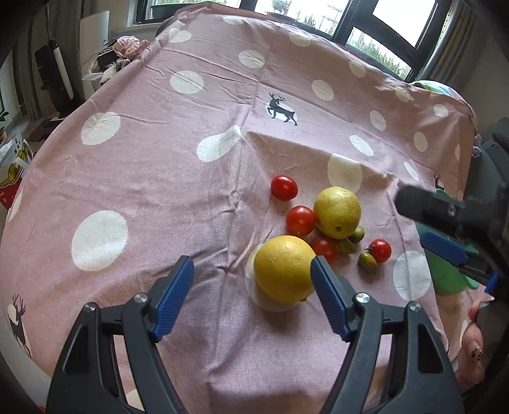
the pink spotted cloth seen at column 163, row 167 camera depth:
0.21 metres
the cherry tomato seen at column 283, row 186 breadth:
0.03 metres
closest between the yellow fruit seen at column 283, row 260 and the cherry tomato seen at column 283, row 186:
the yellow fruit
